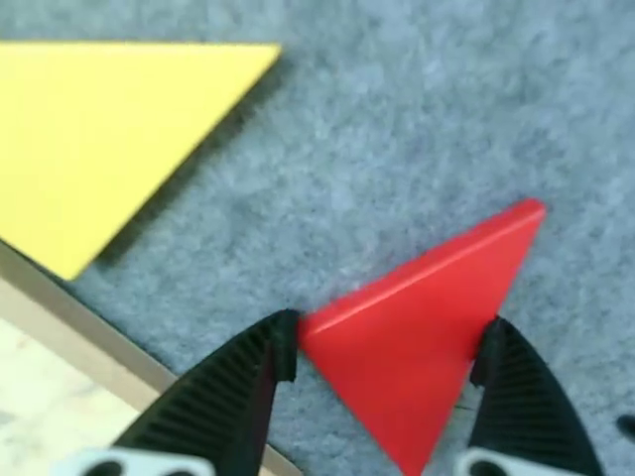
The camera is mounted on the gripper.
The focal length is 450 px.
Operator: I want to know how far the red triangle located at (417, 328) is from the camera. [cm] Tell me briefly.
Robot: The distance between the lens and the red triangle located at (417, 328) is 11.1 cm.
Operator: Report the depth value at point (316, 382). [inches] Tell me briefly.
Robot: From where the picture was taken, point (316, 382) is about 5.1 in away.
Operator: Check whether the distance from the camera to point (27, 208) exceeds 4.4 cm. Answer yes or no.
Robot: yes
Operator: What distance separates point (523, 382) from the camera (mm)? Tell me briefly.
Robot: The z-distance from the camera to point (523, 382) is 93 mm.
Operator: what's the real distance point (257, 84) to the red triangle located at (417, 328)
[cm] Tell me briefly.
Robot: Measured point to point, point (257, 84) and the red triangle located at (417, 328) are 6.8 cm apart.
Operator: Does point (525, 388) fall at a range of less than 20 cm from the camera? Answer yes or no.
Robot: yes
